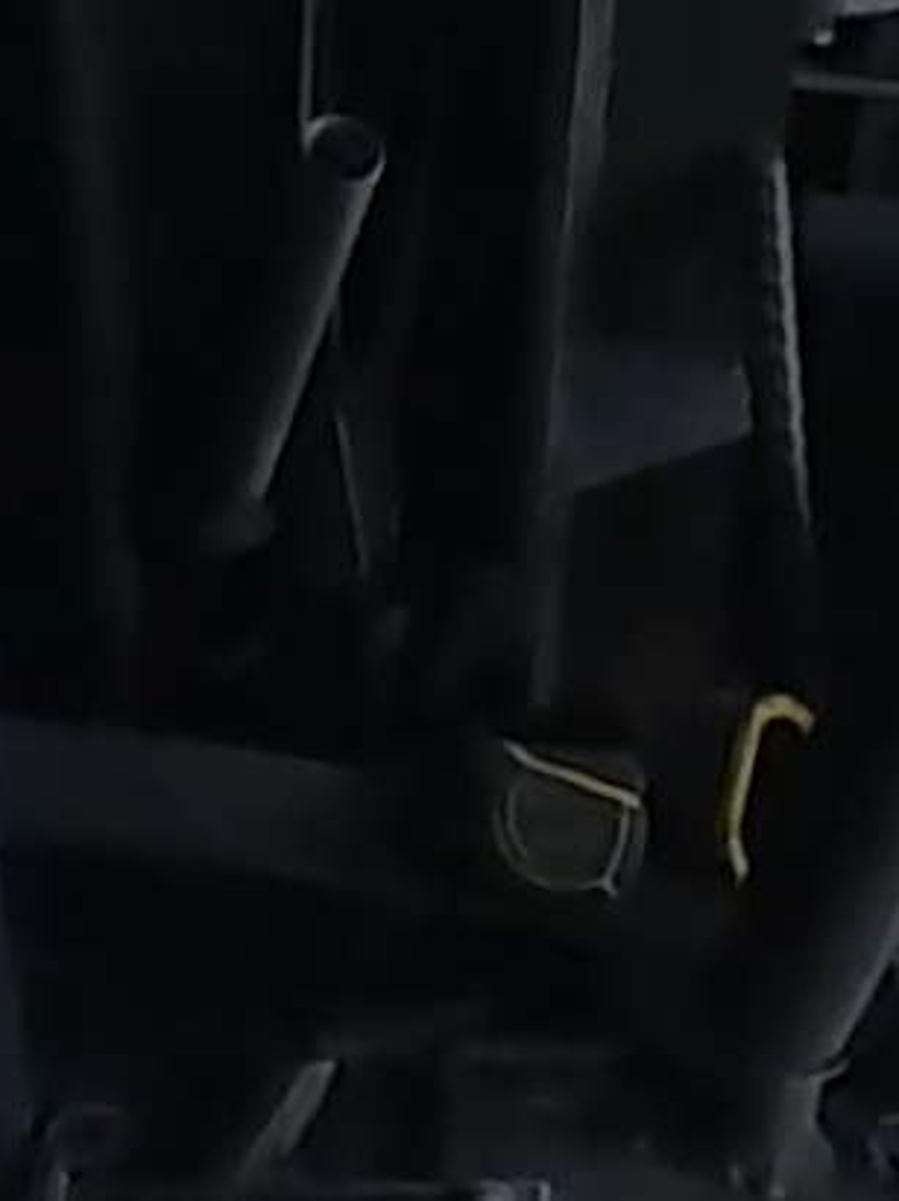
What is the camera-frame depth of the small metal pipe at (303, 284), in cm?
69.3
